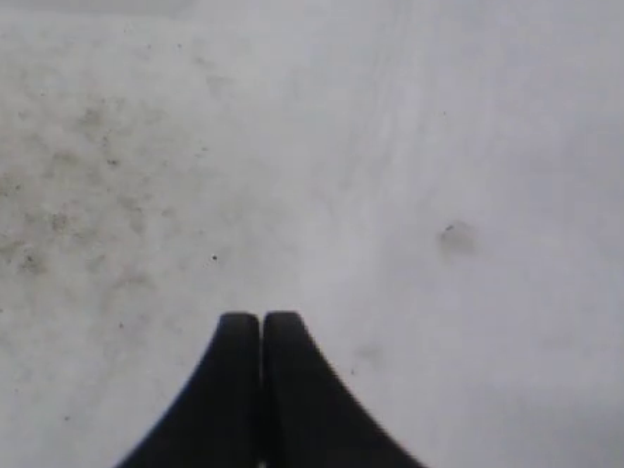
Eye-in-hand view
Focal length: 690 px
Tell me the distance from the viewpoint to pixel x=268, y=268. 0.32 meters
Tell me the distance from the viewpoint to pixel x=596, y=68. 0.33 meters
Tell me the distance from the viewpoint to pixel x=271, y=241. 0.33 meters
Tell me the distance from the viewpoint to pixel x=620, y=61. 0.33 meters
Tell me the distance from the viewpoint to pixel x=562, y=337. 0.29 meters
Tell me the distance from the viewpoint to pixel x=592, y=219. 0.31 meters
